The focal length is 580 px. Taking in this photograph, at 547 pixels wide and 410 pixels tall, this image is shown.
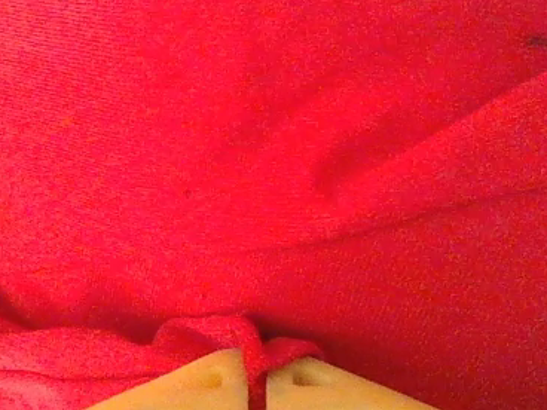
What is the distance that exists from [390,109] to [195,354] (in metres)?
0.051

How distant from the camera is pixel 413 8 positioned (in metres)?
0.075

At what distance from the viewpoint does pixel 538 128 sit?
0.071 meters

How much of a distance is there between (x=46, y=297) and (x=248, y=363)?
0.050 metres

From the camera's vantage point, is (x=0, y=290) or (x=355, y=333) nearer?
(x=355, y=333)

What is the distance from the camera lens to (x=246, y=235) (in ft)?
0.302

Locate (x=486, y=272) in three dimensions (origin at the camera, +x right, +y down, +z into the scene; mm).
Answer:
(29, 9, 81)

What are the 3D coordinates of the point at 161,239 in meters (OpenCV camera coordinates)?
(-0.019, 0.006, 0.100)

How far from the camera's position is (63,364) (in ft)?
0.345

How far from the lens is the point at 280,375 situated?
83 mm

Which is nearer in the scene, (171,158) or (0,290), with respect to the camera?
(171,158)

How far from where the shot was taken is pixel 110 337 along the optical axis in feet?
0.342

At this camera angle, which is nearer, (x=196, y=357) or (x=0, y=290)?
(x=196, y=357)

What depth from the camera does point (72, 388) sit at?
0.107 meters

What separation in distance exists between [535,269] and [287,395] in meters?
0.037

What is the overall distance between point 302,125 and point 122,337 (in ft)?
0.168

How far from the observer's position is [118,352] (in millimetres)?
102

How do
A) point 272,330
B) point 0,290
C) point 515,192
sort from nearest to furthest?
point 515,192 < point 272,330 < point 0,290

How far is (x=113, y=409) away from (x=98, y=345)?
0.032 meters

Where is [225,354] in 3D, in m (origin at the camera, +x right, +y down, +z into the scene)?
(-0.007, 0.022, 0.089)

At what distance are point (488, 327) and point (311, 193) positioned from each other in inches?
1.22

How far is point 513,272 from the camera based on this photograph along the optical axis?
8.0 centimetres

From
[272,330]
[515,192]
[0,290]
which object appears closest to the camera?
[515,192]
